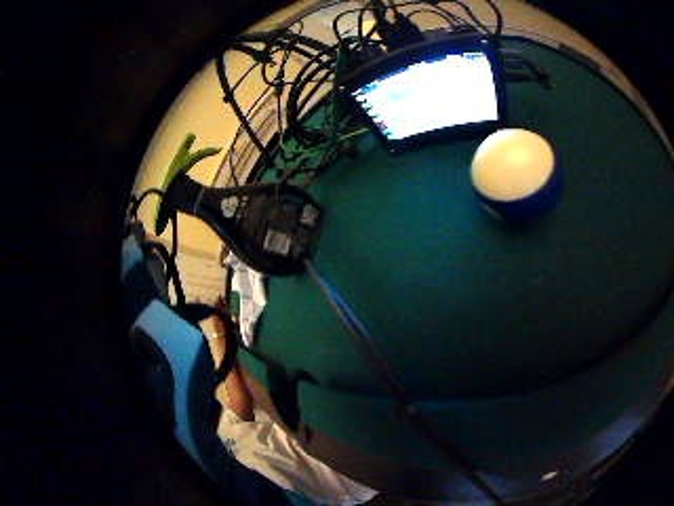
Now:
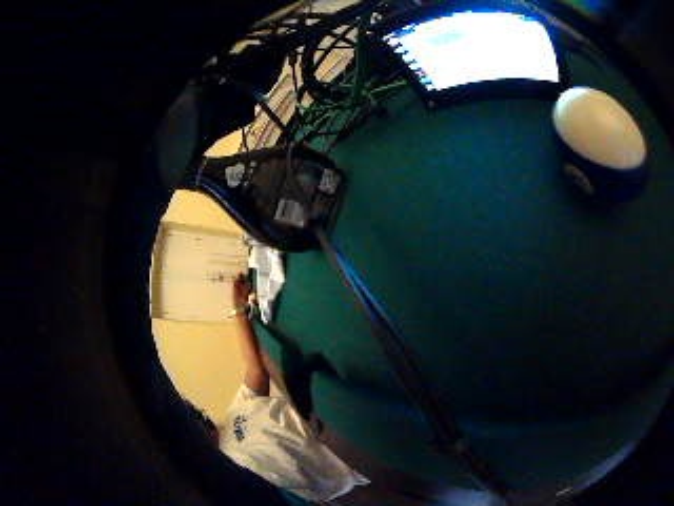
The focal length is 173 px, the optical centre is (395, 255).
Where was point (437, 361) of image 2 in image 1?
[406, 361]
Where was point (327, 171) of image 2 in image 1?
[307, 206]
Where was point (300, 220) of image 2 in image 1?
[284, 249]
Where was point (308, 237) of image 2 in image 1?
[292, 263]
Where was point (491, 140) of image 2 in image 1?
[442, 179]
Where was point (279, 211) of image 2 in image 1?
[267, 241]
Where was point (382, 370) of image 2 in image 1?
[362, 376]
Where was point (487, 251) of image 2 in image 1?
[437, 271]
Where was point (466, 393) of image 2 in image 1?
[434, 386]
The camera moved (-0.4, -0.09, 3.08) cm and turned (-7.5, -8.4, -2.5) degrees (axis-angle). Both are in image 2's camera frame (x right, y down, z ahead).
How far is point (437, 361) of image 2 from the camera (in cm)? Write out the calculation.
In image 1: (406, 361)
Lens distortion: too large to triangulate
Depth ≈ 9.9 cm
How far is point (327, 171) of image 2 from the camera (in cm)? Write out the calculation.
In image 1: (307, 206)
Lens distortion: too large to triangulate
Depth ≈ 16.6 cm
